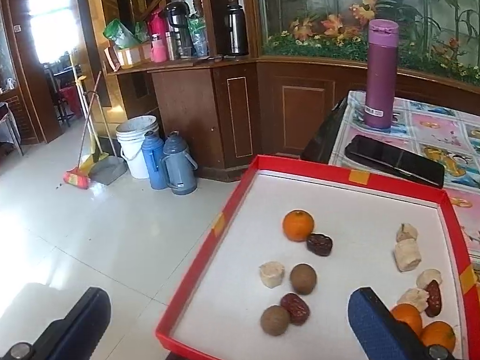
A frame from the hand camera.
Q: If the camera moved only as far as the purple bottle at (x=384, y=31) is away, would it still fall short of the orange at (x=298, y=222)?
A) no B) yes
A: A
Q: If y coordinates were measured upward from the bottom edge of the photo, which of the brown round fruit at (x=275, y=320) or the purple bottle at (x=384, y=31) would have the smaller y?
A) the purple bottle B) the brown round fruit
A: B
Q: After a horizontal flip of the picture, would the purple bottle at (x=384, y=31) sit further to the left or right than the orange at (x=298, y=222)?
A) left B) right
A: A
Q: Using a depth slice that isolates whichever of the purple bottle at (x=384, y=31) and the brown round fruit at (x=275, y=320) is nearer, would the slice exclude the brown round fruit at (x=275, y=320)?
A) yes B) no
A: B
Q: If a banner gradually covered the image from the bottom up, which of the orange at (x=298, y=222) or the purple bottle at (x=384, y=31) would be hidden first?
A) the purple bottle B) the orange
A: B
